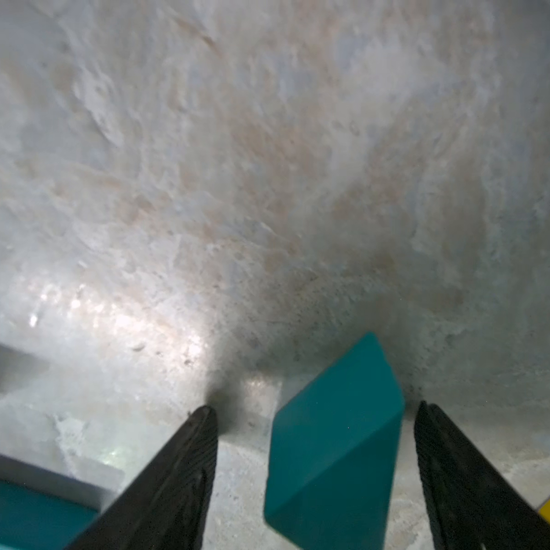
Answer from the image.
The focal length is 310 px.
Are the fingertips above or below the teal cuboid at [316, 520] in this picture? In the picture, the fingertips are above the teal cuboid at [316, 520].
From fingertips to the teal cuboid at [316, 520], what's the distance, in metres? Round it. The fingertips are 0.02 metres from the teal cuboid at [316, 520].
